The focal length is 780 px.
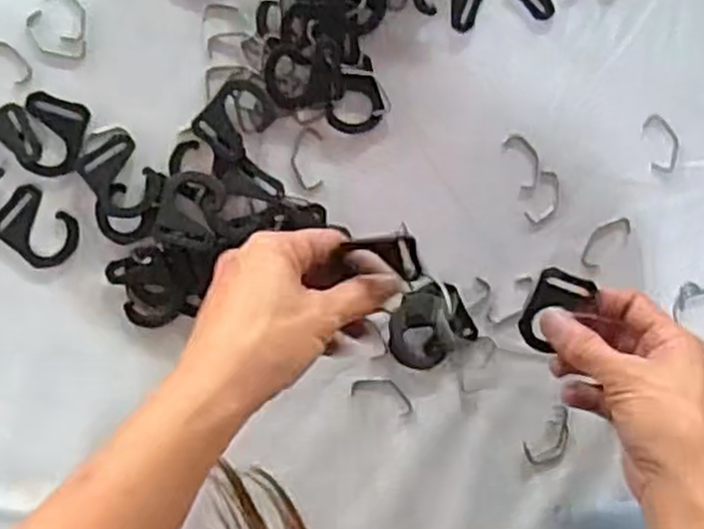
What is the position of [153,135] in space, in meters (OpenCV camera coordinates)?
(-0.112, -0.073, 0.453)

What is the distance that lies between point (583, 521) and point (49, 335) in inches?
12.92

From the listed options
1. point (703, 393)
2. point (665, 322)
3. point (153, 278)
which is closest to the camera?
point (703, 393)

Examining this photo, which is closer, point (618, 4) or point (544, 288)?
point (544, 288)

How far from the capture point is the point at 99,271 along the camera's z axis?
0.45m

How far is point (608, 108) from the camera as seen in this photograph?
0.47 m

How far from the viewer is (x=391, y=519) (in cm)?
47.5

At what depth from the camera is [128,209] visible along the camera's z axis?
0.45 meters

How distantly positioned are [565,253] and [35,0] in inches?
13.18

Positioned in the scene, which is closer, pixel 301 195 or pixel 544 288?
pixel 544 288

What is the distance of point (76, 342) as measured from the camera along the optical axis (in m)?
0.45

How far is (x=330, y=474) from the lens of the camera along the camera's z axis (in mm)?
468

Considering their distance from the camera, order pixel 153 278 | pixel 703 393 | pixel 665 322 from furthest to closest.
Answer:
pixel 153 278 → pixel 665 322 → pixel 703 393

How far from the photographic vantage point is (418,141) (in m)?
0.47

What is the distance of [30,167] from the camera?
0.45m

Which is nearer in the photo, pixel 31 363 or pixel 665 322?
pixel 665 322

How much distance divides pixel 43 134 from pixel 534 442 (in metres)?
0.34

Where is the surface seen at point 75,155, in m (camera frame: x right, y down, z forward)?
(-0.153, -0.061, 0.448)

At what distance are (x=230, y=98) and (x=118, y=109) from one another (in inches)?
2.46

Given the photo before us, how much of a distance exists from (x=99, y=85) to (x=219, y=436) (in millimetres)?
231

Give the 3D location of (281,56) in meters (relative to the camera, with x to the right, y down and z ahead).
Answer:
(-0.040, -0.119, 0.450)

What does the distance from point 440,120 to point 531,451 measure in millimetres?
210

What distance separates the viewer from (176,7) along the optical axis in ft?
1.48
